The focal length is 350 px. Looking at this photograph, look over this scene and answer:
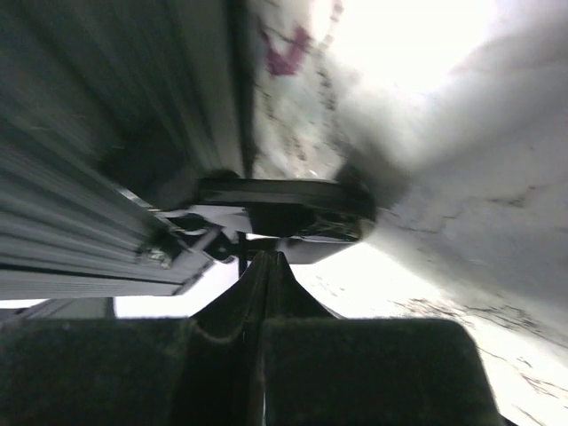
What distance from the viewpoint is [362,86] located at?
0.07 metres

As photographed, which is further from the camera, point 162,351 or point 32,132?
point 32,132

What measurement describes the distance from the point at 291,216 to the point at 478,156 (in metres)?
0.05

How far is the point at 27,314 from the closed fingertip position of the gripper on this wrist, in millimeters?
184

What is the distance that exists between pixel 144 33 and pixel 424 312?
0.492ft

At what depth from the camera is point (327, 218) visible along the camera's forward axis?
0.09 meters

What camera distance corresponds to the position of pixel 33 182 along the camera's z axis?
2.50 inches

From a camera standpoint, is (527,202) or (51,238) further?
(51,238)

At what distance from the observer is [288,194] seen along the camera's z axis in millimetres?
86

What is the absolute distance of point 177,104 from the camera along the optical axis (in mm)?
79

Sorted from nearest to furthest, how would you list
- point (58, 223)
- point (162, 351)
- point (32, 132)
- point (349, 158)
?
point (162, 351) < point (32, 132) < point (58, 223) < point (349, 158)

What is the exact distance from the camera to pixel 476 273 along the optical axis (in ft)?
0.31

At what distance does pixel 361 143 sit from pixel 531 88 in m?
0.04

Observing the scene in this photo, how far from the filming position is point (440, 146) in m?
0.07

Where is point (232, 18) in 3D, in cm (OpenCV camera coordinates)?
(-1.4, -5.2, 9.1)

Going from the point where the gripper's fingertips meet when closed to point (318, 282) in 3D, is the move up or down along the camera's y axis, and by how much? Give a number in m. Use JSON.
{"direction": "down", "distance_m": 0.044}

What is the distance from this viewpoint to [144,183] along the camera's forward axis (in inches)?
2.91

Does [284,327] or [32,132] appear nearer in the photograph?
[284,327]

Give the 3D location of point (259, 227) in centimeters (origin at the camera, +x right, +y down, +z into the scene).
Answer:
(-0.8, 0.4, 10.2)

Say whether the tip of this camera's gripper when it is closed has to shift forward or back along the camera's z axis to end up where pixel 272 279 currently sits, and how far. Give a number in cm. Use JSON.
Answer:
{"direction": "back", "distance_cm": 3.9}

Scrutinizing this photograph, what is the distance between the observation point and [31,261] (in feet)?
0.27

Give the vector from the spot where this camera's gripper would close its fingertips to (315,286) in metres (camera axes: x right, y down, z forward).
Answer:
(0.036, 0.055, 0.217)

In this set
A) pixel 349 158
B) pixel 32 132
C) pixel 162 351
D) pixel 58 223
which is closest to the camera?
pixel 162 351

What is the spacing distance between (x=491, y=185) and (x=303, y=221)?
47 millimetres

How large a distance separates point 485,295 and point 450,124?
61mm

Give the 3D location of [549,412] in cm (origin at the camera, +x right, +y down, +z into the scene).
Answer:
(10.0, 7.5, 13.1)

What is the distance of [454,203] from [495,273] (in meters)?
0.02
